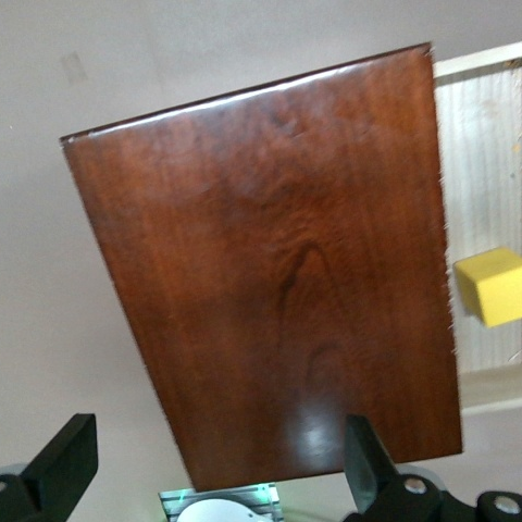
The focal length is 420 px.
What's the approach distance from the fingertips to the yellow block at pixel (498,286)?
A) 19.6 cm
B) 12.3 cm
A) 19.6 cm
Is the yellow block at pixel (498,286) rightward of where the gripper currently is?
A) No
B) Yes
B) Yes
